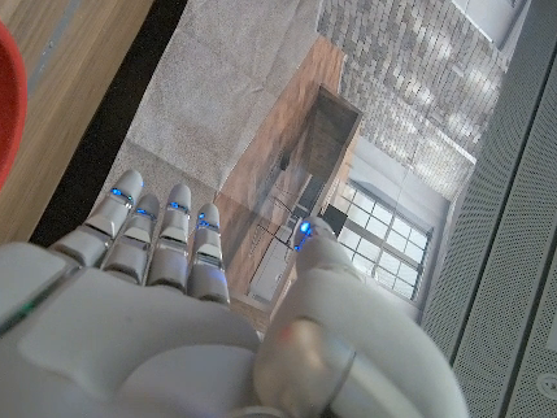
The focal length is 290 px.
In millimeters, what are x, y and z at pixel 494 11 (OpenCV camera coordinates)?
(544, -477, 896)

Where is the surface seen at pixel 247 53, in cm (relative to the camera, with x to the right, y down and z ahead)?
(-6.8, -28.9, 58.6)

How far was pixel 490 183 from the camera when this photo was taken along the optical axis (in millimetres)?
1591

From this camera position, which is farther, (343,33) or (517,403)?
(517,403)

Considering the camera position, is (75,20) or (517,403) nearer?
(75,20)

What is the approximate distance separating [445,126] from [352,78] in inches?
11.44

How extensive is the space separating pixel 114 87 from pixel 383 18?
0.623 metres

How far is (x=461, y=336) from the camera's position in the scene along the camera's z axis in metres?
1.366

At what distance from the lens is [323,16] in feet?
2.190

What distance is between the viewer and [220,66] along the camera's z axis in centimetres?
56.0

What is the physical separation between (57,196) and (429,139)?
83.8cm

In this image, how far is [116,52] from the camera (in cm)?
44.7

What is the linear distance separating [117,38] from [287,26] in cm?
35.1

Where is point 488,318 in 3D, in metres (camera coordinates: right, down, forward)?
(0.817, 0.411, 1.340)

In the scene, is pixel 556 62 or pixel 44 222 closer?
pixel 44 222

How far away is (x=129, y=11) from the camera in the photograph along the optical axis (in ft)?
1.414

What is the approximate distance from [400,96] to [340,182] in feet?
0.829

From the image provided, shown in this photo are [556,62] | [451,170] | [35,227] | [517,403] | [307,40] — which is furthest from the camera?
[556,62]

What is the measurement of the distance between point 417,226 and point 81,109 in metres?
0.766

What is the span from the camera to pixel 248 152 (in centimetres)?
58.7

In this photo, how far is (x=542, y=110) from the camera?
1.602 metres

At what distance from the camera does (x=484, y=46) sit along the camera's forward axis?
88.4cm

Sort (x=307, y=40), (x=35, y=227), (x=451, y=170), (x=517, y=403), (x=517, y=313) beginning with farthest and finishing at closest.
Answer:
(x=517, y=313) > (x=517, y=403) > (x=451, y=170) > (x=307, y=40) > (x=35, y=227)
